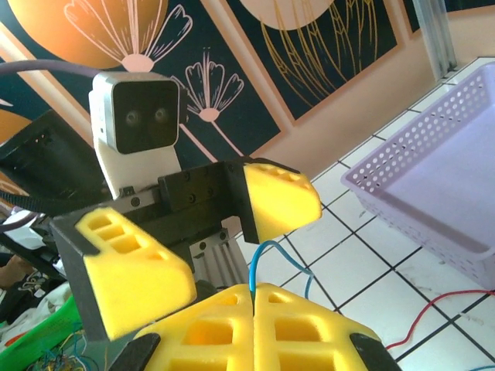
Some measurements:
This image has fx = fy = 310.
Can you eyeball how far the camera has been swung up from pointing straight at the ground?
Approximately 62°.
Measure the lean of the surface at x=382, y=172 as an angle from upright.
Approximately 3°.
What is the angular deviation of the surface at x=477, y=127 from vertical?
Approximately 88°.
